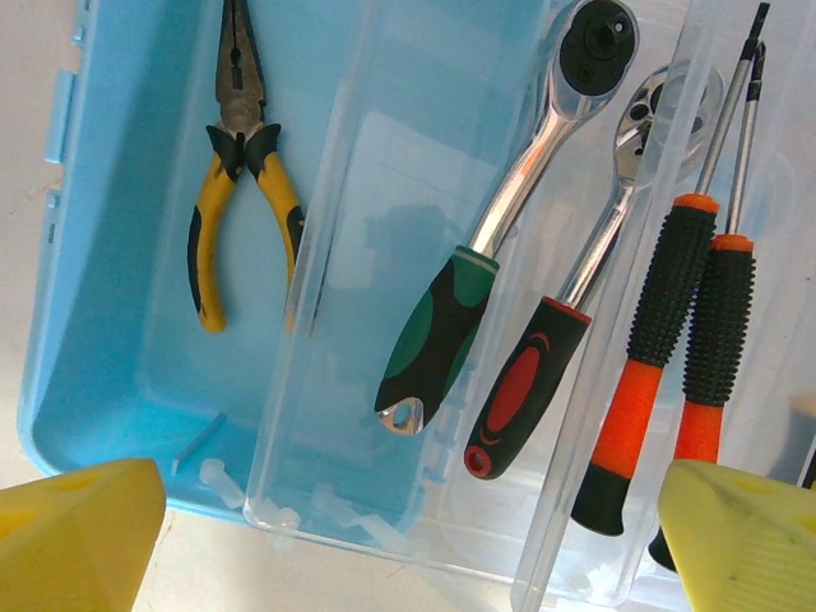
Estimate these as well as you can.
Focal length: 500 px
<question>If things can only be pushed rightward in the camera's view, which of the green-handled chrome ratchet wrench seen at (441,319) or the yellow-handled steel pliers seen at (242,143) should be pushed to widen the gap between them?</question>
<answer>the green-handled chrome ratchet wrench</answer>
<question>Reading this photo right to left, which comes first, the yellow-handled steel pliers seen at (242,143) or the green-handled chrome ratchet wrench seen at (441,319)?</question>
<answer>the green-handled chrome ratchet wrench</answer>
